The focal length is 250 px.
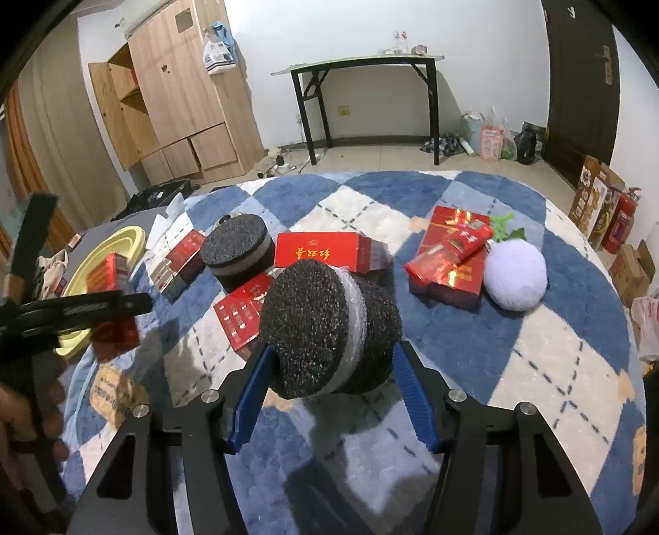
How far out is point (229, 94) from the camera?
1.357 m

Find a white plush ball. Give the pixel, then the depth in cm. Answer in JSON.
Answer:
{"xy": [515, 276], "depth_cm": 17.1}

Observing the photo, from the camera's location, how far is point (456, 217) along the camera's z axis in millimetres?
229

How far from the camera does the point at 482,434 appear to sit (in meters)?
0.054

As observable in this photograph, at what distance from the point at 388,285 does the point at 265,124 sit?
84.23 inches

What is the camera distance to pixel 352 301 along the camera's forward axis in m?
0.112

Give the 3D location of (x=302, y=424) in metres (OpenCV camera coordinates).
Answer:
(-0.023, 0.111, 0.175)

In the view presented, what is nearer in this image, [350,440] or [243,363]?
[350,440]

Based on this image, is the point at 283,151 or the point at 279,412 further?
the point at 283,151

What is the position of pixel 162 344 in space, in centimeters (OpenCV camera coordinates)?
(-21.3, 7.9, 25.9)

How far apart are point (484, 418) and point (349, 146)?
2.049 metres

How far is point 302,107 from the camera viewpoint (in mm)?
1323

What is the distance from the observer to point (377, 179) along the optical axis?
0.371 m

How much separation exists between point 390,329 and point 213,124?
1.978 metres

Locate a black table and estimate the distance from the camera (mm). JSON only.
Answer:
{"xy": [433, 103], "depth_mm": 1118}

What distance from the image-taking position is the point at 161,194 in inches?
61.64

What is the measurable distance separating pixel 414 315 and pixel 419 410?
0.480ft

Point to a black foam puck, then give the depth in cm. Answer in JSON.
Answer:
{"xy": [325, 329], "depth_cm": 10.9}

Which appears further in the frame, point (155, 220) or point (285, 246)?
point (155, 220)

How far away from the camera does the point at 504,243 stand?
189 mm
